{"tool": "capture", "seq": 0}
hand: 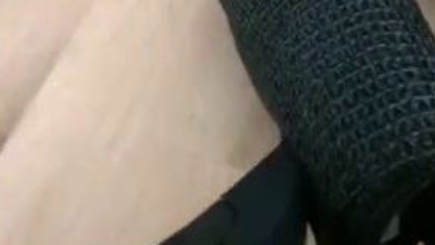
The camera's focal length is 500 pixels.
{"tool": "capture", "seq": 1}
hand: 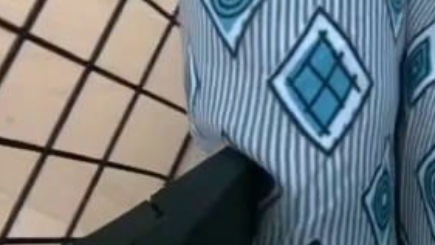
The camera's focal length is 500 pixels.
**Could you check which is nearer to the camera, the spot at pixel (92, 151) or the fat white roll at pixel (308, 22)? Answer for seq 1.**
The fat white roll at pixel (308, 22).

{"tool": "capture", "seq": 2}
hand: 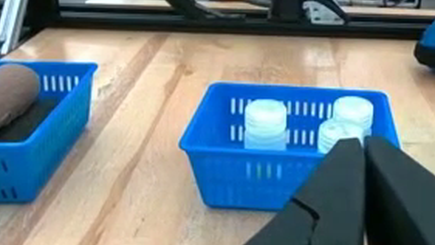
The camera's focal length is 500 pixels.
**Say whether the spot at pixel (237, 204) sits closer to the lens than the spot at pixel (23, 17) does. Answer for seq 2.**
Yes.

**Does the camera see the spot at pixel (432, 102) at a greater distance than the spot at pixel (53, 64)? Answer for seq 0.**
No.

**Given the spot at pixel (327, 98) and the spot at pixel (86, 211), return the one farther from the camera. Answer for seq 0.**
The spot at pixel (86, 211).

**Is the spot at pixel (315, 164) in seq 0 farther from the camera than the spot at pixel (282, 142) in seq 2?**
No.

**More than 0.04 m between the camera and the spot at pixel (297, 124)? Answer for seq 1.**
Yes.

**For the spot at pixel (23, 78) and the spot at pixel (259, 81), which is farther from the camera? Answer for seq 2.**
The spot at pixel (259, 81).

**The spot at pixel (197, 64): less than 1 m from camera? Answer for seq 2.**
Yes.

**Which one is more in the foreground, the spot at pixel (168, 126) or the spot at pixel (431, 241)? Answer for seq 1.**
The spot at pixel (431, 241).

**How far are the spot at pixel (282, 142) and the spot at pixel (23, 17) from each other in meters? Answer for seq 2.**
~0.483 m.

